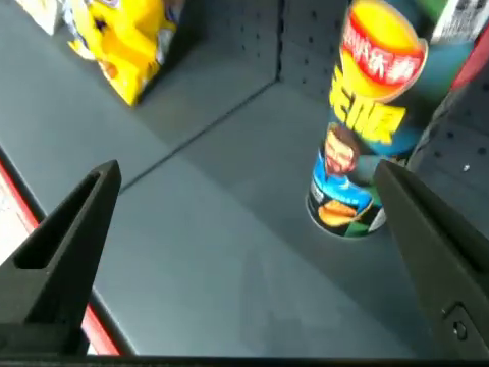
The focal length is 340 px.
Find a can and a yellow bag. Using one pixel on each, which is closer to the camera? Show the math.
Can: pixel (408, 41), depth ~ 13.5 cm
Yellow bag: pixel (122, 29), depth ~ 35.5 cm
Compare the depths: 13.5 < 35.5
Answer: can
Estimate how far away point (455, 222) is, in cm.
8.9
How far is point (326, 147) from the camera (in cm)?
21.5
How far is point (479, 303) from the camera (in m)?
0.07
